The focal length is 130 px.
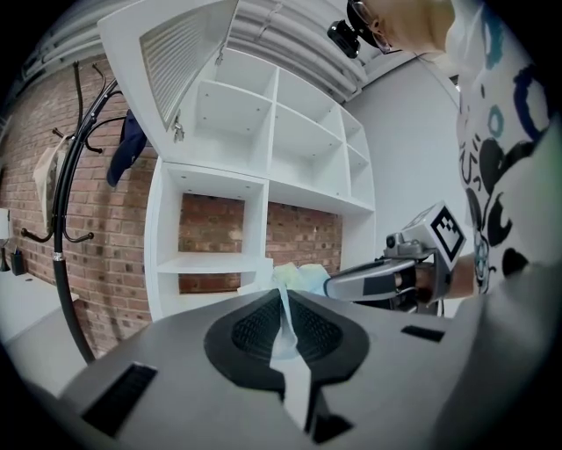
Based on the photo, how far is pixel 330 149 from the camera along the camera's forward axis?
0.664 m

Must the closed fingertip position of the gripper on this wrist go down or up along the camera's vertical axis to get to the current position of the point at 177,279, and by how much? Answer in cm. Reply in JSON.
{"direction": "down", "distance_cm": 16.2}

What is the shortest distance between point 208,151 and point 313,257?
846 mm

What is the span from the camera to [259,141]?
46.8 centimetres

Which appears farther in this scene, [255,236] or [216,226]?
[216,226]

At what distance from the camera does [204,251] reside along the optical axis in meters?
0.550

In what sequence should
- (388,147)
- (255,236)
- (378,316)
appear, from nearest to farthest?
(378,316) < (255,236) < (388,147)

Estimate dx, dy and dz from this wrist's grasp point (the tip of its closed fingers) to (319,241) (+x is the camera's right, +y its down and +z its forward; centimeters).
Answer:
(26.0, 6.3, 78.5)

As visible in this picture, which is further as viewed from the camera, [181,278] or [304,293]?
[181,278]

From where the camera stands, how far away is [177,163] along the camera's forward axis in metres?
0.259

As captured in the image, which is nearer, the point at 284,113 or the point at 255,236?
the point at 255,236

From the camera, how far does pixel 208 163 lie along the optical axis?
0.973ft

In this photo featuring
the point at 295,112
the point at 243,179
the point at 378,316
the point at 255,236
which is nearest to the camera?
the point at 378,316

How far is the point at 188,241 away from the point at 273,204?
465mm

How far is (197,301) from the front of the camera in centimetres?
44.9

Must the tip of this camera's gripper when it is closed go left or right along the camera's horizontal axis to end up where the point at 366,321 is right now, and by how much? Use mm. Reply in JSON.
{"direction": "right", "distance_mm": 34}

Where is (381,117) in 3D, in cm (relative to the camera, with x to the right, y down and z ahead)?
(96.6, -102.7, 87.5)

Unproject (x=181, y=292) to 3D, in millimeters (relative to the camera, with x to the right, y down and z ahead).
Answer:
(-454, 311, 486)

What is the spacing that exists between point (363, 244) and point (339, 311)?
2.848 feet

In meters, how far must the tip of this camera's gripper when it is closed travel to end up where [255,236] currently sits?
0.301

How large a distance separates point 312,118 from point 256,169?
0.684 m

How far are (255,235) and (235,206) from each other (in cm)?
29.7

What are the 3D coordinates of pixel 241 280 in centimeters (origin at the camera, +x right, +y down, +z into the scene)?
(-16.3, 23.8, 52.2)

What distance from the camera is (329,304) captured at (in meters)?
0.076

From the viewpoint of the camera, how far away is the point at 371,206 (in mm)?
701

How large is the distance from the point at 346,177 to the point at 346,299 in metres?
0.604

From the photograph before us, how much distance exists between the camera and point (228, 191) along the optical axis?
0.439 metres
